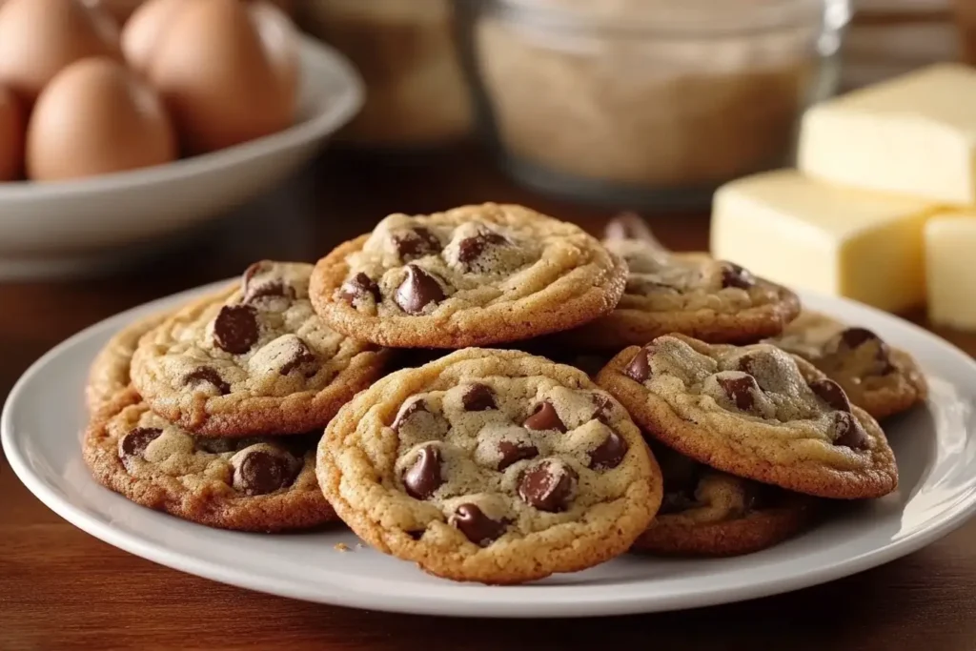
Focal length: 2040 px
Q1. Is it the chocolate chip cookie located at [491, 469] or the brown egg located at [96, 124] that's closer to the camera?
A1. The chocolate chip cookie

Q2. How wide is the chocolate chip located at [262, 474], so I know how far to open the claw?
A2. 1.3 centimetres

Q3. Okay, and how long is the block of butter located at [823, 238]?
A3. 7.0 centimetres

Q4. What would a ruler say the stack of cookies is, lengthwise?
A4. 19.0 centimetres

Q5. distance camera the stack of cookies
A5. 45.2 centimetres

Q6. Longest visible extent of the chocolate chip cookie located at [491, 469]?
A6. 7.4 centimetres

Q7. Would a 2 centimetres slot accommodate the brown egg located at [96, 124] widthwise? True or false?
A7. False

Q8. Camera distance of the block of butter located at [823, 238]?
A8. 64.3 centimetres

